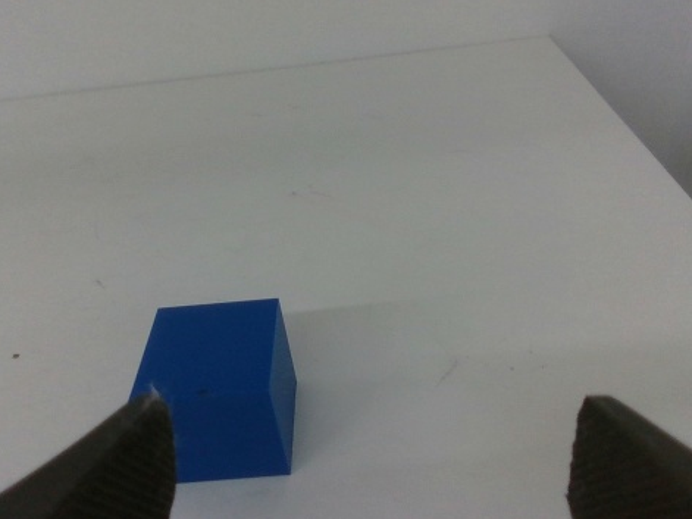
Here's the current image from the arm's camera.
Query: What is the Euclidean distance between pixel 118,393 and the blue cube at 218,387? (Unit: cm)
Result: 9.7 cm
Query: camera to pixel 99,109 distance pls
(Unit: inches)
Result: 22.7 in
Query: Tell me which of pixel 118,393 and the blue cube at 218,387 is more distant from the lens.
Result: Pixel 118,393
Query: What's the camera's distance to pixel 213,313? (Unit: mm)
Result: 273 mm
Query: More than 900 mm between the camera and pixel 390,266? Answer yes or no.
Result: No
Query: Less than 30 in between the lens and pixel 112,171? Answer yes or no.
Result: Yes
